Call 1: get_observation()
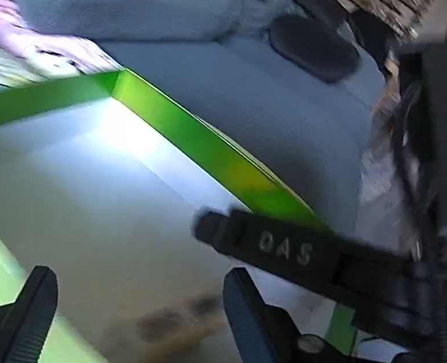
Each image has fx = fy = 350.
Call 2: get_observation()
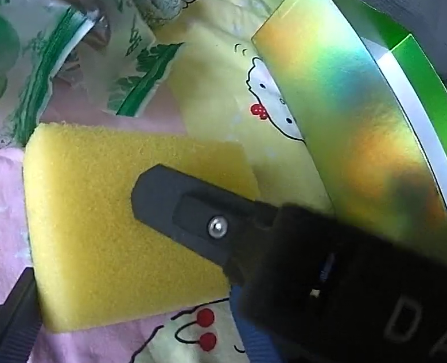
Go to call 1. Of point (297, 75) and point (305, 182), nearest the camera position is point (305, 182).
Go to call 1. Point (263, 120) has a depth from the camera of 59.7 centimetres.
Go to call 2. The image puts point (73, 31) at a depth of 9.5 centimetres.
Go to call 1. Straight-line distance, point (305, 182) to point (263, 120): 14.6 centimetres.
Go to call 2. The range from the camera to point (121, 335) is 11.9 centimetres.
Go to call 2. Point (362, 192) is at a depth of 19.5 centimetres.
